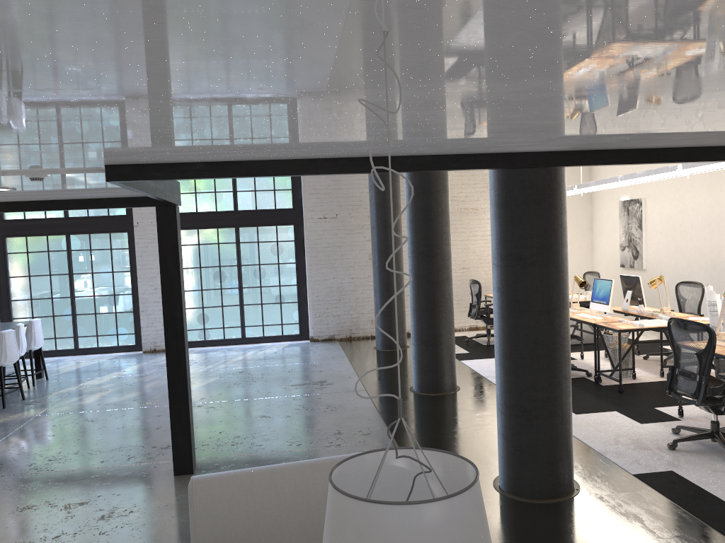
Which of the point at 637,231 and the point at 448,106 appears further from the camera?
the point at 637,231

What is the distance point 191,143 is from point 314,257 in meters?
9.02

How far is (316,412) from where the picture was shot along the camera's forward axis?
22.4 ft

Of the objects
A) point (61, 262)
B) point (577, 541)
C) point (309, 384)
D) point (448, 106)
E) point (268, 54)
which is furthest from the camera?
point (61, 262)

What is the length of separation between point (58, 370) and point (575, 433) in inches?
316

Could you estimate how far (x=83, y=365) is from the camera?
10.4m

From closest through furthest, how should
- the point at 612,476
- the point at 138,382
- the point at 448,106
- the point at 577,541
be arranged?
the point at 448,106, the point at 577,541, the point at 612,476, the point at 138,382

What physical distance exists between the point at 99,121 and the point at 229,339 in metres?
9.96

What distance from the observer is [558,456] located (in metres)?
4.33

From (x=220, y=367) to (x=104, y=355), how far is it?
9.49 feet

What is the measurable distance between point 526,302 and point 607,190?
8.31 meters

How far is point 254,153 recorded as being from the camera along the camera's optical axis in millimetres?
2972

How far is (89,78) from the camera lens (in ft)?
5.14

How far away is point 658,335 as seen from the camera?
10281 millimetres

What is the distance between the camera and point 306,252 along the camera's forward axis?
11.6 metres

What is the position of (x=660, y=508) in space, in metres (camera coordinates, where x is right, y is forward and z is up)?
(1.95, 4.12, -1.49)

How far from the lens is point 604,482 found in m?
4.58

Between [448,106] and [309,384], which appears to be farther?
[309,384]

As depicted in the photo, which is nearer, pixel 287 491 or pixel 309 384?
pixel 287 491

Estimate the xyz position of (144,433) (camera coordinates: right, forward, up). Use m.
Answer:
(-2.22, 6.37, -1.54)

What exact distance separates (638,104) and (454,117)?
0.65 meters

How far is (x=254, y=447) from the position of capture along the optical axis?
18.8 feet

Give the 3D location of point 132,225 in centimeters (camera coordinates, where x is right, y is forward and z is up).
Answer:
(-420, 1143, 102)
